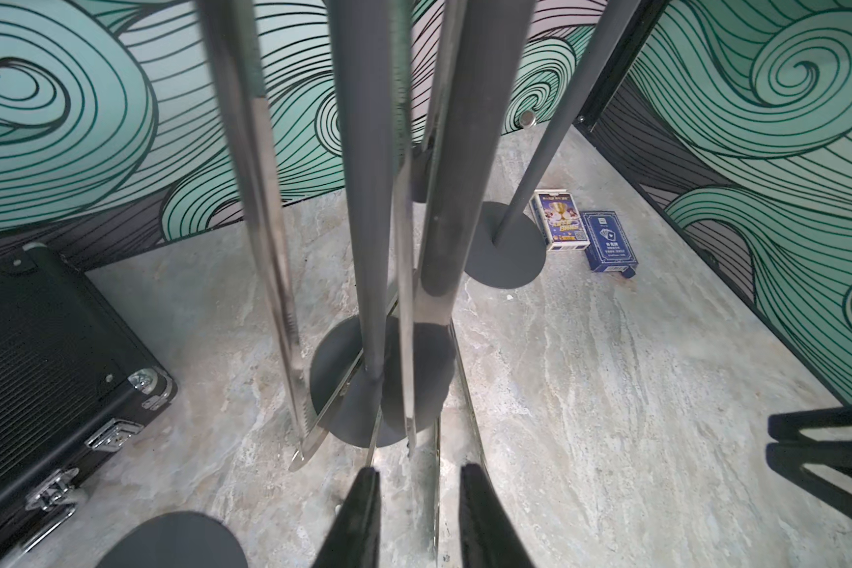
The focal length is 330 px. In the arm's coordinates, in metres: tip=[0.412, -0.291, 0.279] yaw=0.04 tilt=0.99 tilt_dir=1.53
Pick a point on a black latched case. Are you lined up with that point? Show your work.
Black latched case: pixel (59, 383)
Spot straight below the gripper: (390, 483)
Offset right in the image: about -0.291 m
Offset up in the image: about 0.073 m
Image right, in the arm's axes = (cos(yaw), sin(yaw)) = (cos(0.04), sin(0.04)) = (0.999, 0.040)
Image up, in the arm's axes = (-sin(yaw), cos(yaw)) = (-0.040, 0.999)
Move = offset right * image right + offset up * image up = -0.291 * (0.999, 0.040) + 0.073 * (-0.040, 0.999) = (-0.294, 0.061) m
Target = tip + move = (0.412, -0.291) + (-0.294, 0.061) = (0.118, -0.230) m
Distance to move = sqrt((-0.294)^2 + 0.061^2) = 0.300 m
Lined up (within 0.02 m)? 0.300 >= 0.02, so no
